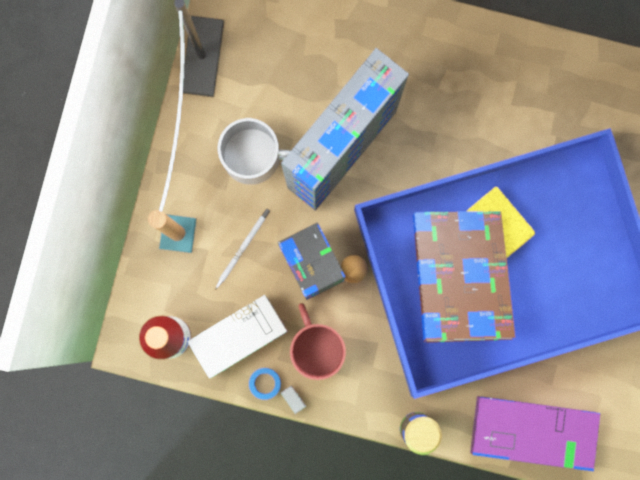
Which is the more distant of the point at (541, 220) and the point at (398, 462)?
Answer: point at (398, 462)
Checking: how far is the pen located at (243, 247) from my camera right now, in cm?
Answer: 197
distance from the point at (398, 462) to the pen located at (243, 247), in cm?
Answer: 101
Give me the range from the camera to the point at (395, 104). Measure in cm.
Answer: 187
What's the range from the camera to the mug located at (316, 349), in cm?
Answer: 197
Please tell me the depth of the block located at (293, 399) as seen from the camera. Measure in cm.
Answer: 194
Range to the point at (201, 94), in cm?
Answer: 199
